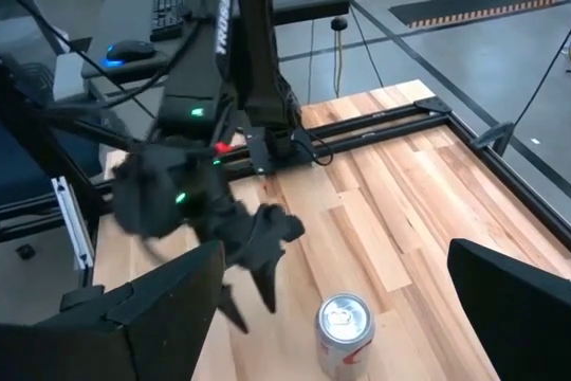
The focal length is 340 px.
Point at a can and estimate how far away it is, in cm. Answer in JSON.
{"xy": [345, 319], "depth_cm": 35.0}
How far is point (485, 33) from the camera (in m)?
2.971
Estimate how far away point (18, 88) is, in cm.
44.0
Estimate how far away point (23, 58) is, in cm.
131.5
